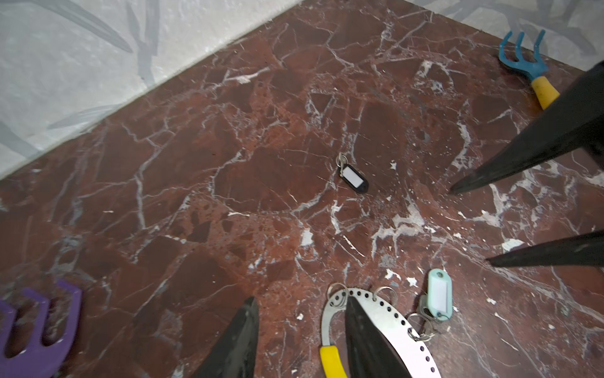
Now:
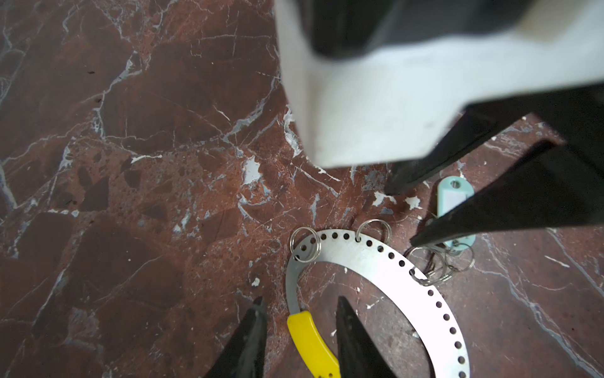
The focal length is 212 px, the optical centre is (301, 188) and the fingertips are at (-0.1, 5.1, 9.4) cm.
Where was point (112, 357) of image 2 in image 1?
[186, 354]
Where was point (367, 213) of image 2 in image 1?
[381, 282]
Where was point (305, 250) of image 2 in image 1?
[338, 300]
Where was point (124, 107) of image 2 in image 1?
[230, 179]
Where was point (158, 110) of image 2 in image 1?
[252, 186]
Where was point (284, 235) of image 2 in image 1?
[323, 286]
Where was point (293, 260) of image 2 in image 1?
[328, 305]
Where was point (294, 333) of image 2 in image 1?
[324, 361]
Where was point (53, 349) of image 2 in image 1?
[144, 339]
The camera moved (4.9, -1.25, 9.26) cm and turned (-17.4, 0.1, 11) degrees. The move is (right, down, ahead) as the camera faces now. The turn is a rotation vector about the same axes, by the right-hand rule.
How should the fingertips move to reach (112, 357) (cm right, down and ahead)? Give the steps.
Match in image 1: (186, 354)
Lens distortion: small
Corrected for the turn = (186, 354) rotated by (17.4, -0.1, -11) degrees = (228, 283)
Shift in x = 228 - 112 = 116 px
Pixels from centre = 228 - 301 = -73 px
Depth = (focal length · move right - pixels from centre · move ahead) / shift = (212 · 4.9 - (-73) · 9.26) / 116 = (1038.8 - (-675.98)) / 116 = 1714.78 / 116 = 14.8 cm
Right of the camera ≈ -13.3 cm
Down from the camera ≈ 11.1 cm
Offset = (right, down, depth) - fingertips = (-13.3, 11.1, 14.8) - (-0.1, 5.1, 9.4) = (-13.2, 6.0, 5.4) cm
Between the fingers? no
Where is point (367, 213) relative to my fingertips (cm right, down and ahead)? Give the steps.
Match in image 1: (381, 282)
Lens distortion: small
Corrected for the turn = (381, 282) rotated by (17.4, -0.1, -11) degrees = (384, 197)
Shift in x = 384 - 367 = 17 px
Pixels from centre = 384 - 301 = 83 px
Depth = (focal length · move right - pixels from centre · move ahead) / shift = (212 · 4.9 - 83 · 9.26) / 17 = (1038.8 - 768.58) / 17 = 270.22 / 17 = 15.9 cm
Right of the camera ≈ 5.0 cm
Down from the camera ≈ 1.7 cm
Offset = (right, down, depth) - fingertips = (5.0, 1.7, 15.9) - (-0.1, 5.1, 9.4) = (5.1, -3.4, 6.5) cm
Between the fingers? no
